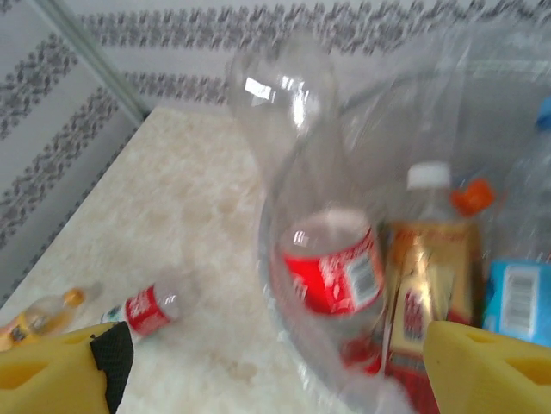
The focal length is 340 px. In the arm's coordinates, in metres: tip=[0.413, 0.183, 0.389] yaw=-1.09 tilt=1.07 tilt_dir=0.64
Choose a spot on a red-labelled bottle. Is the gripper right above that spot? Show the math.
Red-labelled bottle: at (331, 271)
Where the gripper would land: (332, 383)
Error right in the picture ≈ 0.005 m
Error up in the picture ≈ 0.065 m
Picture right, in the arm's axes = (cos(yaw), sin(yaw)) = (cos(-1.09), sin(-1.09)) = (0.462, -0.887)
Picture up, in the arm's axes = (-sin(yaw), cos(yaw)) = (0.887, 0.462)
Move = error right × picture right + error up × picture up = 0.005 × (0.462, -0.887) + 0.065 × (0.887, 0.462) = (0.060, 0.026) m
Target = tip + move = (0.413, 0.183) + (0.060, 0.026) = (0.473, 0.209) m
Length of the move = √(0.060² + 0.026²) = 0.065 m
Lined up (within 0.02 m)? 0.065 ≥ 0.02, so no
